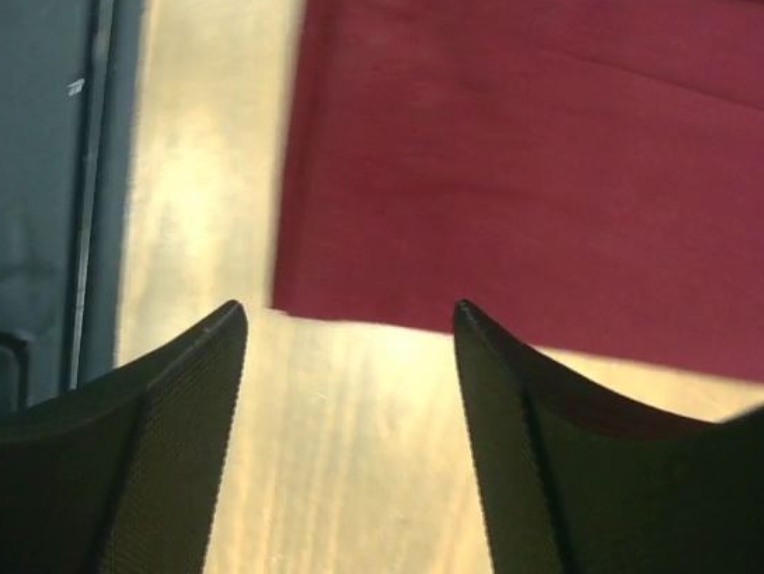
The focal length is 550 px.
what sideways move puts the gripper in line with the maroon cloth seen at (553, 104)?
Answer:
Right by 7.3 cm
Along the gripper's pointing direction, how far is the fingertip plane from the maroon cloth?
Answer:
8.2 cm
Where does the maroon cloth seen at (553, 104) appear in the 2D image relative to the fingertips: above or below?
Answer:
Above
